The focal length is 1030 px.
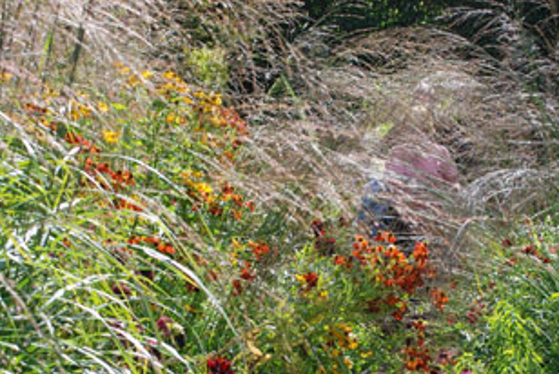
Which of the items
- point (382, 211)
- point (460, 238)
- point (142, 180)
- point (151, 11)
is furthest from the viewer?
point (382, 211)

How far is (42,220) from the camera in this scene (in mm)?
2488

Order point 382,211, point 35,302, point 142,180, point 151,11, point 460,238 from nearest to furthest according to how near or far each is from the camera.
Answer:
point 35,302 < point 142,180 < point 151,11 < point 460,238 < point 382,211

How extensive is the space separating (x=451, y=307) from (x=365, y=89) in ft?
4.44

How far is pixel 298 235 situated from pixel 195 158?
91cm

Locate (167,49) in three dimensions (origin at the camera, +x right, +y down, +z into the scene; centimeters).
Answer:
(-58, -71, 555)

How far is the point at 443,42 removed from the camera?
6.69 m

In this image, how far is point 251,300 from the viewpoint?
4.20 metres

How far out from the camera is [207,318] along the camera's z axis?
12.8ft

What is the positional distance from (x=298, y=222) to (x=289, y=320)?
1.57ft

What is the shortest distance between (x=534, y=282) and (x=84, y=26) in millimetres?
2740

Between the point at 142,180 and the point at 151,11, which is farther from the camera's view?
the point at 151,11

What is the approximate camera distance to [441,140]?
782 centimetres

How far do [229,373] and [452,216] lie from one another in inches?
122

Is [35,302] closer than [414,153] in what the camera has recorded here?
Yes

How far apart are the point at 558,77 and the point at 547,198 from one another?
128 centimetres

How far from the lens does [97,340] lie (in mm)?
2735

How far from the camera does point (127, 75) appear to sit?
4105mm

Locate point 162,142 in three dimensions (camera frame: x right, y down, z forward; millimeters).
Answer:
(-438, -165, 3957)

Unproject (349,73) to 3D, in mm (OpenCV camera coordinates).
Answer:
(385, -620, 5696)

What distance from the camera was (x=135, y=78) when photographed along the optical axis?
3824 mm

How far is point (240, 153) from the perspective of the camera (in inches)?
178

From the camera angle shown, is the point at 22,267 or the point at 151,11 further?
the point at 151,11
